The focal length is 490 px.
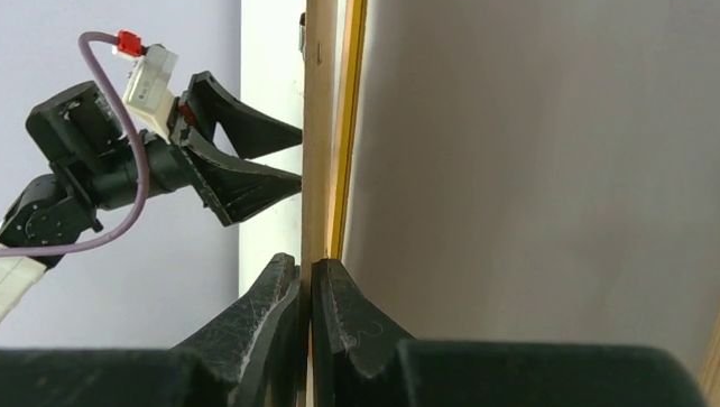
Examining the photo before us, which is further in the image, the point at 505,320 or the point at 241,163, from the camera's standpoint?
the point at 241,163

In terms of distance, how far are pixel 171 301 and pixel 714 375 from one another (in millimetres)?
861

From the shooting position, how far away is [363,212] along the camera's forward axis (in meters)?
0.438

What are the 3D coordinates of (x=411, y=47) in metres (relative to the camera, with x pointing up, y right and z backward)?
(0.116, 0.037, -0.366)

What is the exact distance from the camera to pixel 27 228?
421 millimetres

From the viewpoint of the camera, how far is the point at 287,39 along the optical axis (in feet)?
2.038

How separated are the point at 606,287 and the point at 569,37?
0.391 ft

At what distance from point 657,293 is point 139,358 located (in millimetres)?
224

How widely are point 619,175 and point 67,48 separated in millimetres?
817

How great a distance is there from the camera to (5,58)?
0.704 meters

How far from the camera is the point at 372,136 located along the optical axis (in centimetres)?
42.1

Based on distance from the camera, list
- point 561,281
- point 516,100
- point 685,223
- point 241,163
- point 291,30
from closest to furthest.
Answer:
point 685,223 < point 561,281 < point 516,100 < point 241,163 < point 291,30

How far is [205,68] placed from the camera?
2.780 feet

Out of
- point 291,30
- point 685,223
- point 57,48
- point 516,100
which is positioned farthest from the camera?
point 57,48

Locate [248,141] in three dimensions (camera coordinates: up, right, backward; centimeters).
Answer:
(6.3, -11.5, -49.3)

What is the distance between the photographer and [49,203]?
423 millimetres

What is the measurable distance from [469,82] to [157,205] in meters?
0.696

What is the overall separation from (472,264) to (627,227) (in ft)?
0.343

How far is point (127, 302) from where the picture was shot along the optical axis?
0.852m

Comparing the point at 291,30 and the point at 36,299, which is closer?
the point at 291,30

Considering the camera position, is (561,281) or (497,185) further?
(497,185)

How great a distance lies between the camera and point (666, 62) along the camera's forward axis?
0.668ft

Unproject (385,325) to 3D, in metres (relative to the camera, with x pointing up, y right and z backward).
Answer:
(-0.022, 0.004, -0.090)
